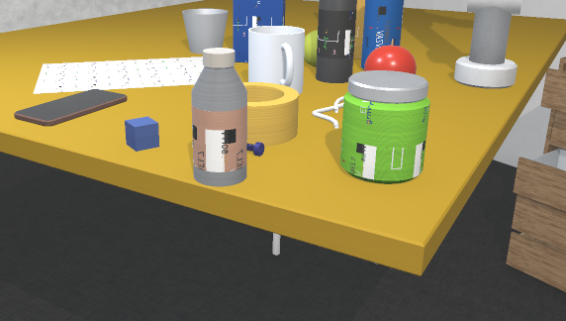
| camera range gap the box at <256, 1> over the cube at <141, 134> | 39.5 centimetres |
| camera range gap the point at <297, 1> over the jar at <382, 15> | 103.1 centimetres |
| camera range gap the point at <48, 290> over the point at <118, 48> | 80.7 centimetres |
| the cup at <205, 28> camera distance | 112.3 centimetres |
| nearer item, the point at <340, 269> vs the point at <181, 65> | The point at <181, 65> |
